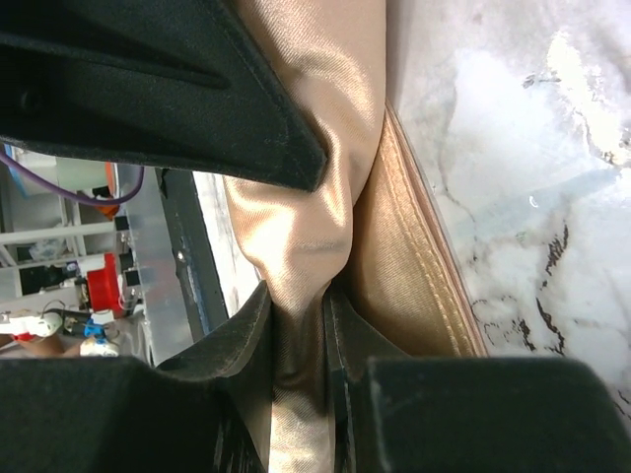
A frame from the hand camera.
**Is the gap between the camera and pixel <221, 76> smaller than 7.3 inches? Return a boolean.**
True

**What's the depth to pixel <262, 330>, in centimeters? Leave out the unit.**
9.9

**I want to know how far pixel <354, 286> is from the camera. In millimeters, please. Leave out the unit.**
131

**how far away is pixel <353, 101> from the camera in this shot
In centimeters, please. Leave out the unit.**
10.5

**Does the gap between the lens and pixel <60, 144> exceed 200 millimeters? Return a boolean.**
False

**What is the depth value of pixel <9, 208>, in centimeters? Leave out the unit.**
212.3

